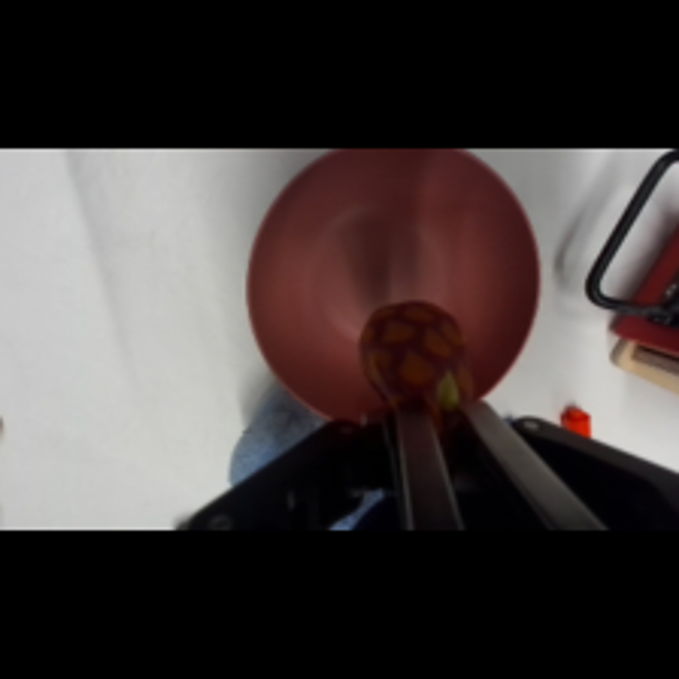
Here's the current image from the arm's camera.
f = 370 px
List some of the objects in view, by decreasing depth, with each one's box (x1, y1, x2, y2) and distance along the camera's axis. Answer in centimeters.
- small red block: [561, 406, 591, 440]; 29.5 cm
- red bowl: [249, 149, 540, 421]; 26.3 cm
- blue cloth: [230, 385, 382, 530]; 23.9 cm
- black metal handle: [585, 149, 679, 324]; 23.5 cm

